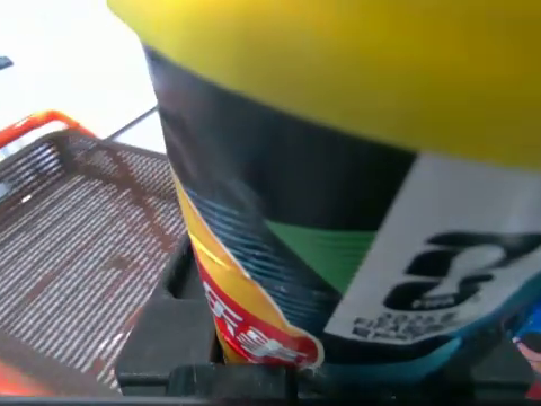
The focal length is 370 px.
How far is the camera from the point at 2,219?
22.59 inches

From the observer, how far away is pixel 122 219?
582mm

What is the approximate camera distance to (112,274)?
520mm

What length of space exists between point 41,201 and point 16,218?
1.71 inches

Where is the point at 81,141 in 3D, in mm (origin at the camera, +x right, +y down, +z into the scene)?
(-335, -108, 652)

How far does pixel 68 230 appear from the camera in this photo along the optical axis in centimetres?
56.6

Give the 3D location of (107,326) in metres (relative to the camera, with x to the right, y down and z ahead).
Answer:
(-0.208, 0.158, 0.467)

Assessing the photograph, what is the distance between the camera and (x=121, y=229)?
1.871 feet

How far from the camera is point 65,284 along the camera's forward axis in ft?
1.657

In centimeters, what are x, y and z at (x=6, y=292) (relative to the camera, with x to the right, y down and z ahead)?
(-35.9, 12.2, 49.3)

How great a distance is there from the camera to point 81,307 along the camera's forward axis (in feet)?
1.583

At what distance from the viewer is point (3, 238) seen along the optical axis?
55.3 cm

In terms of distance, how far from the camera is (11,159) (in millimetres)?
575
